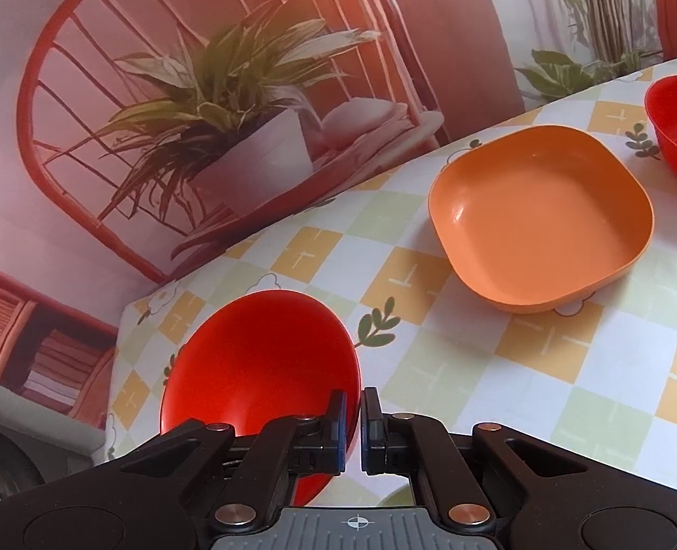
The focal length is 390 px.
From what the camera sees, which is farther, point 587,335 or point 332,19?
point 332,19

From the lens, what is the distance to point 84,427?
1054 millimetres

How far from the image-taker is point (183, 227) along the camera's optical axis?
0.466m

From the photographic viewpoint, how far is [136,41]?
27.7 cm

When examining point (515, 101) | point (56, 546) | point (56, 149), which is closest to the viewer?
point (56, 546)

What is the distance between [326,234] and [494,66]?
0.976ft

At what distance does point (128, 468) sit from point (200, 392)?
0.406 ft

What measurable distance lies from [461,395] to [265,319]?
12.8 cm

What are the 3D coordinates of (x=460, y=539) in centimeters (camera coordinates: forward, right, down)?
(4.7, 1.8, 3.9)

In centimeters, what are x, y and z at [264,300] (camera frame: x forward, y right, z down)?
(18.7, -3.5, 1.2)

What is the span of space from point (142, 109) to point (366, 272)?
0.881 ft

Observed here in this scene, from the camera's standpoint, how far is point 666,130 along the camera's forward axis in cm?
21.8

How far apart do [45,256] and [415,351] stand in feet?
1.431

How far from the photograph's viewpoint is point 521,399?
0.209 metres

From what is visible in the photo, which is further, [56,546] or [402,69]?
[402,69]

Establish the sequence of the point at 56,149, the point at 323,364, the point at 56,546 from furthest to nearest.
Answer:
the point at 56,149, the point at 323,364, the point at 56,546

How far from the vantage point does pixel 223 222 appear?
47.8cm

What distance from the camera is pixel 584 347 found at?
0.204 meters

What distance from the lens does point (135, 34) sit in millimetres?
273

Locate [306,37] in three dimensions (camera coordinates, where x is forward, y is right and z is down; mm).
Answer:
(342, -33, -235)

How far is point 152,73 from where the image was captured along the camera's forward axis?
0.309 metres

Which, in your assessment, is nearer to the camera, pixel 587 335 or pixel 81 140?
pixel 587 335

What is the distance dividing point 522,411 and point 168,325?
1.189ft
